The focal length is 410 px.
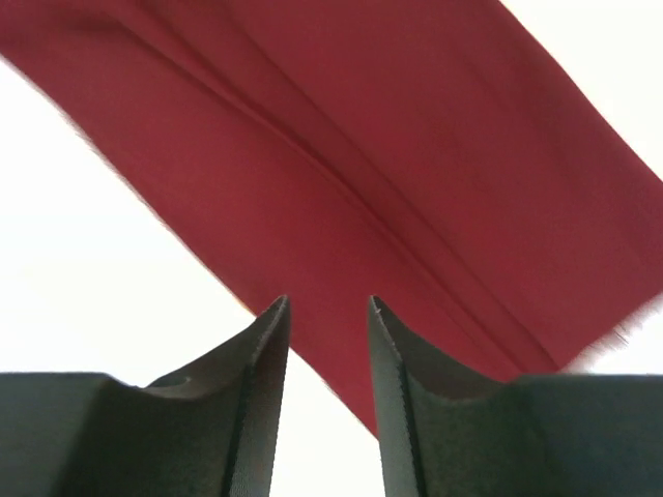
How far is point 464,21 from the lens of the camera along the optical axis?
0.237m

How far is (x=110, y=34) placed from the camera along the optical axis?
259 mm

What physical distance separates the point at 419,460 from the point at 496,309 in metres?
0.229

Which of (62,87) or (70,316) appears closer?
(62,87)

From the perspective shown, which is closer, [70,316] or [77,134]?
[77,134]

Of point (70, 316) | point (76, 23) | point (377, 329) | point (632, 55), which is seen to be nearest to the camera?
point (377, 329)

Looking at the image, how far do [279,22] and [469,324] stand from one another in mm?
229

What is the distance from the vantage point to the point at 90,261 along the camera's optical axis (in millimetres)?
296

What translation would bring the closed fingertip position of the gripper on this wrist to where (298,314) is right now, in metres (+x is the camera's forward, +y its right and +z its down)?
(0.136, -0.022, 0.024)

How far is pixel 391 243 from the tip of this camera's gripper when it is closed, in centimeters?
12.9

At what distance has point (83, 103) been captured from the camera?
271mm

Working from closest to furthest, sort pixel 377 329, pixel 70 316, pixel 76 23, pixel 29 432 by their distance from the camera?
pixel 29 432 → pixel 377 329 → pixel 76 23 → pixel 70 316

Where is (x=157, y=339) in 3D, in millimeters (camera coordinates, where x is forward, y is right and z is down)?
(303, -130, 64)

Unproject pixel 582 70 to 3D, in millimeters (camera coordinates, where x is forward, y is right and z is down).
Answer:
(236, 147, -107)

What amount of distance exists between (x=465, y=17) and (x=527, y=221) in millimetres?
128

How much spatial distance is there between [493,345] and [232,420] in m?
0.246

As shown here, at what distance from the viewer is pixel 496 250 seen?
26.1 cm

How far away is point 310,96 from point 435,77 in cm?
7.7

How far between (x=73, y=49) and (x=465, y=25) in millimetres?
250

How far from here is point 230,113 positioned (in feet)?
0.861

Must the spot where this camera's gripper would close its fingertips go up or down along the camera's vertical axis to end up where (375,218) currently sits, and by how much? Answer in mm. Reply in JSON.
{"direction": "up", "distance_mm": 41}

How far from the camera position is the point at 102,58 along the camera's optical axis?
263 mm

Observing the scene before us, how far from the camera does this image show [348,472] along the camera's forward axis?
12.08 inches

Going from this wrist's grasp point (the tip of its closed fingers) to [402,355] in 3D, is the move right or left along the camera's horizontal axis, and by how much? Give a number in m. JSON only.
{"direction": "right", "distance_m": 0.017}

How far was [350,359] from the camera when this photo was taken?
0.948ft

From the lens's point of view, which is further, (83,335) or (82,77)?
(83,335)

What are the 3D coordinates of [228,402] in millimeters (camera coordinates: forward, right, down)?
(64, -16, 24)
